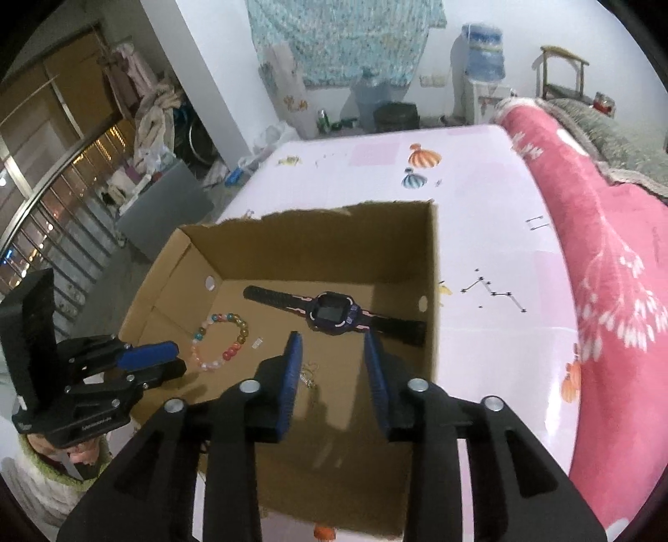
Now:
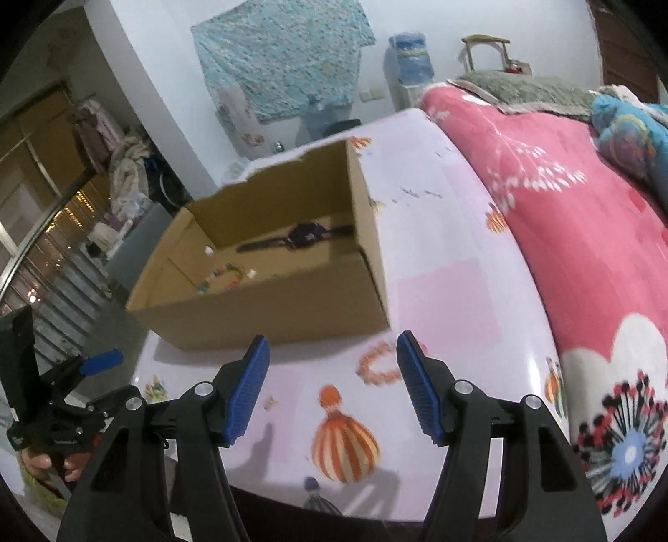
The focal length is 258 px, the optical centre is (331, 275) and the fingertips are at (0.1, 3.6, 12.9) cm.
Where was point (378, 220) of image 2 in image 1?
[440, 321]
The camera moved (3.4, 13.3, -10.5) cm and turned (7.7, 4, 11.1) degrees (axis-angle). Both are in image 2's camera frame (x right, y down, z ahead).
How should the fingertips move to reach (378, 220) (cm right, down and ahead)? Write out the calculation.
In image 1: (440, 321)
Lens distortion: small
Without the rotation = (440, 321) rotated by (-7.7, -4, -11.1) degrees = (432, 335)
Parallax in y = 335 - 220 = 115 px
Pixels from centre = 335 - 275 = 60 px
Depth = (focal length * move down - pixels from centre * move ahead) / parallax = (258 * 13.3 - 60 * (-10.5)) / 115 = (3431.4 - (-630)) / 115 = 4061.4 / 115 = 35.3 cm
Right of the camera ≈ 6.7 cm
Down from the camera ≈ -7.8 cm
From the fingertips = (right, down, depth) - fingertips = (6.7, -7.8, 35.3) - (0.1, 3.6, 12.9) = (6.6, -11.4, 22.4) cm
Between the fingers? no
